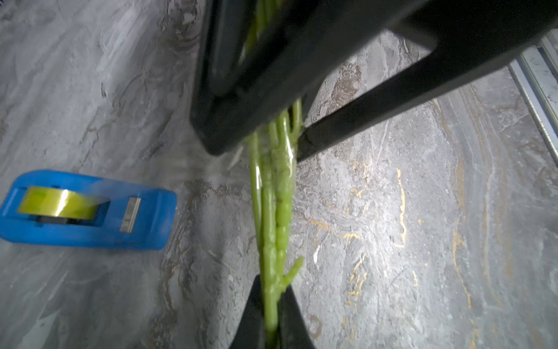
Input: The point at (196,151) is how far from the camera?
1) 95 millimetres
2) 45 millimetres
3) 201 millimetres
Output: 3
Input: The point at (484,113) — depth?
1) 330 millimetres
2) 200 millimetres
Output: 2
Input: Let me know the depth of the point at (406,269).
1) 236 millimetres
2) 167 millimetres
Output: 2
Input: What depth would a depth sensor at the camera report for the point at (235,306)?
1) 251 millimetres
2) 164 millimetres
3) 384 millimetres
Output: 2
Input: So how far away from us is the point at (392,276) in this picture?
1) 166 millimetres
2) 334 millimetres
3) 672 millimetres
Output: 1
